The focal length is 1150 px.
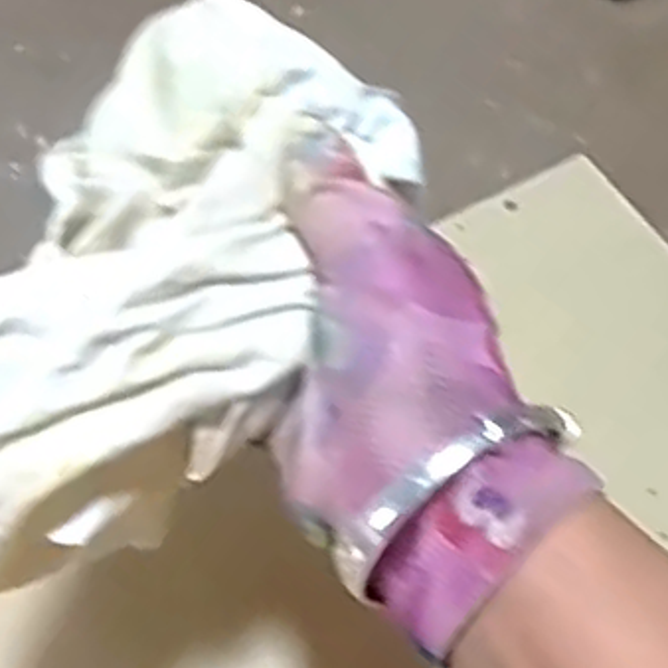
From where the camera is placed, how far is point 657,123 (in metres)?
0.677

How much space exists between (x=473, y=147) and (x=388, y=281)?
0.422 metres

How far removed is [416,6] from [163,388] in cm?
49.8

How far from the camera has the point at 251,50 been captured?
0.328m

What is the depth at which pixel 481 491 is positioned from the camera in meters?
0.251

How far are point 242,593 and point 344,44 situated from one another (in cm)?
37.5

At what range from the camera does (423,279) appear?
0.274m

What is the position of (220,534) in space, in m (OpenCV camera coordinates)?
(-0.048, 0.084, 0.481)

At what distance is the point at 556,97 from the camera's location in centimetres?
68.9

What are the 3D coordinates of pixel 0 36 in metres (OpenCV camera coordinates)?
(-0.209, -0.187, 0.708)

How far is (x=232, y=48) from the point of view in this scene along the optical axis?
13.03 inches

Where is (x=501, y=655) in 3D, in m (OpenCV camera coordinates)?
(0.036, 0.069, 0.252)

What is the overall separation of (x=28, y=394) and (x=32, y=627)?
0.228 metres

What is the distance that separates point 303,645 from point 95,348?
23.1cm

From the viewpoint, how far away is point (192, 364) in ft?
0.966

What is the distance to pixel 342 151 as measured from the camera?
0.316 metres

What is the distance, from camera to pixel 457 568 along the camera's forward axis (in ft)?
0.832
